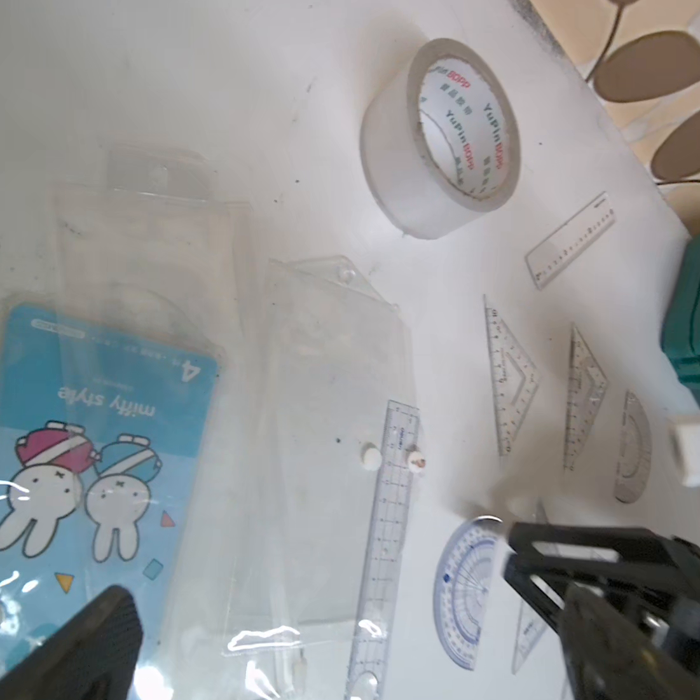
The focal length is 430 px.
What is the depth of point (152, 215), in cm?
19.9
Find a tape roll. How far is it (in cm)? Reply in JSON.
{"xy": [429, 157], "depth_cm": 23.1}
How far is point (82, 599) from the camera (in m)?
0.17
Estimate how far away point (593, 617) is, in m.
0.08
